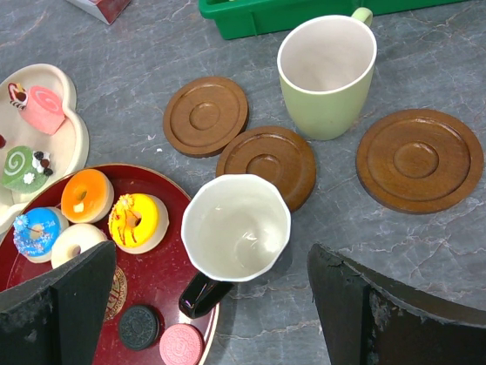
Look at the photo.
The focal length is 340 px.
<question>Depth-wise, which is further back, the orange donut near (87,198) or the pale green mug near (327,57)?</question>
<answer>The orange donut.</answer>
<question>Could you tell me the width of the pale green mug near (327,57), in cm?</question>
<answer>7.5 cm.</answer>
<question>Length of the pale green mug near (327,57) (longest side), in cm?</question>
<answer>11.4 cm.</answer>
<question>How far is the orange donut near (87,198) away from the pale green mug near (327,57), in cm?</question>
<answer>30.0 cm.</answer>
